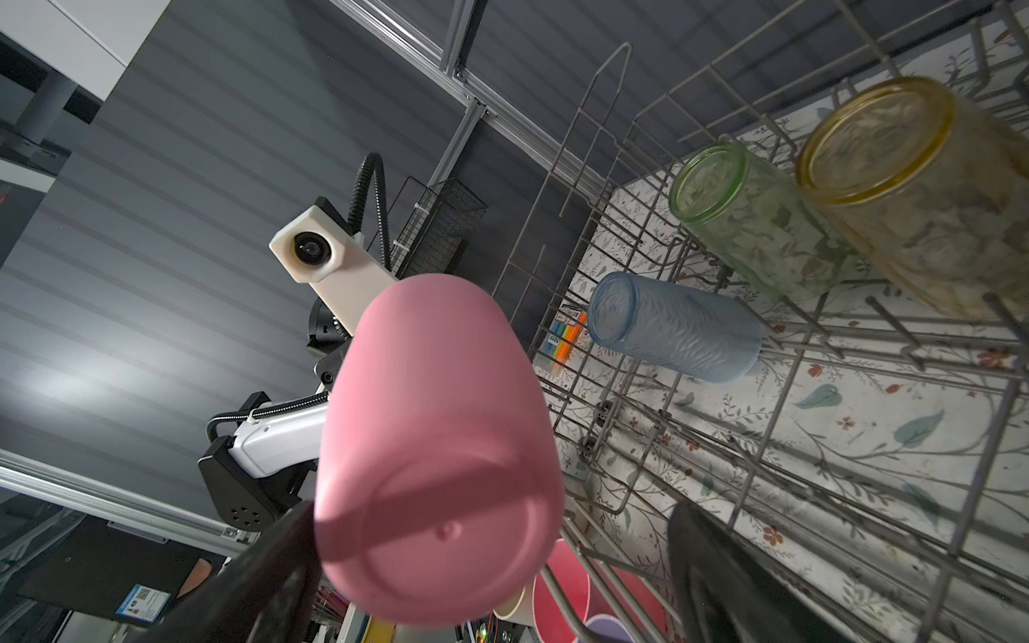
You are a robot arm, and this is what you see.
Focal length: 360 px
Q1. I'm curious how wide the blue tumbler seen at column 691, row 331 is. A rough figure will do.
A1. Edge to edge, the blue tumbler seen at column 691, row 331 spans 7 cm.

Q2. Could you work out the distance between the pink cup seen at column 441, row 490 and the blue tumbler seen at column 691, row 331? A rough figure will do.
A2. Between the pink cup seen at column 441, row 490 and the blue tumbler seen at column 691, row 331, the distance is 30 cm.

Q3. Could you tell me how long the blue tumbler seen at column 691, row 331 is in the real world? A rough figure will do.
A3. The physical length of the blue tumbler seen at column 691, row 331 comes to roughly 16 cm.

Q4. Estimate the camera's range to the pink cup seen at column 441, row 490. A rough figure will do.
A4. The depth of the pink cup seen at column 441, row 490 is 8 cm.

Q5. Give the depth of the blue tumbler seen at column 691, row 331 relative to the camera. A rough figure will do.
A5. The range from the camera to the blue tumbler seen at column 691, row 331 is 32 cm.

